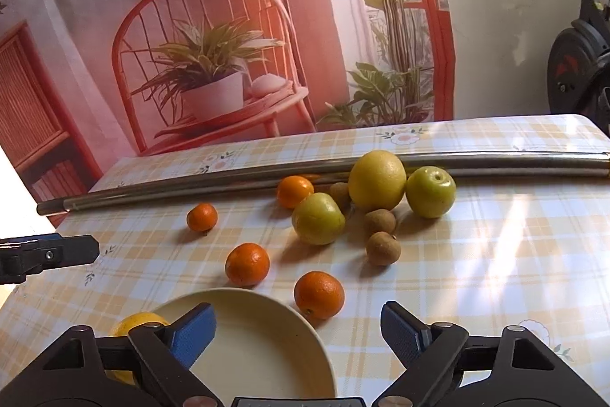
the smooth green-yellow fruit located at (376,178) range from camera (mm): 287
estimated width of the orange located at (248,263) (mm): 40
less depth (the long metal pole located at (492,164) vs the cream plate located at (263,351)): cream plate
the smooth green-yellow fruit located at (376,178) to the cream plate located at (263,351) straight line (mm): 174
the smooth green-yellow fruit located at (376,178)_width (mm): 54
